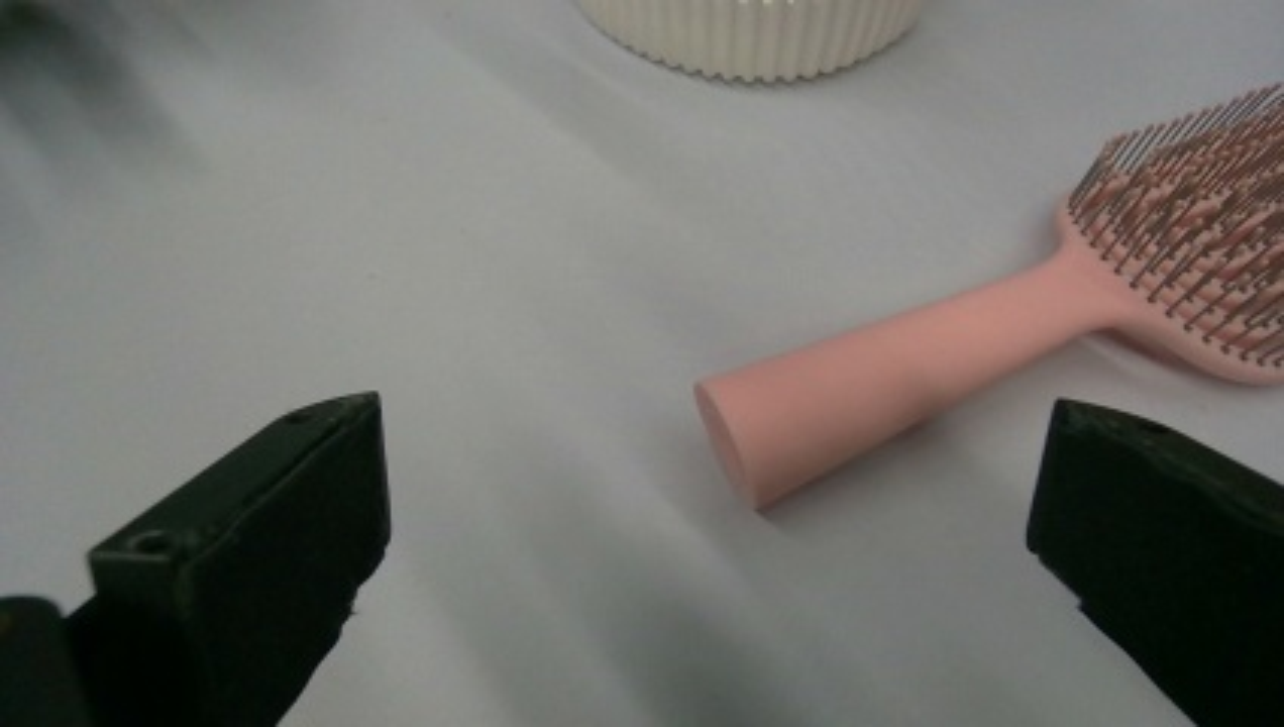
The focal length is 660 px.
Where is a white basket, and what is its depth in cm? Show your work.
Location: (725, 37)
Opposite edges: (619, 40), (891, 40)
Size in the image = 891 - 619 = 272 px
True size ≈ 9.6 cm
Distance = focal length * true size / size in the image = 660 * 9.6 / 272 = 23.3 cm
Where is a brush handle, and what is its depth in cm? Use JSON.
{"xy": [813, 404], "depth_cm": 14.2}
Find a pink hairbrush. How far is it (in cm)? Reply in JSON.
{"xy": [1161, 271], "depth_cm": 16.5}
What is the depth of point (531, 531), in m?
0.155
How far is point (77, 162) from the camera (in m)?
0.238
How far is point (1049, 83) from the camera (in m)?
0.224
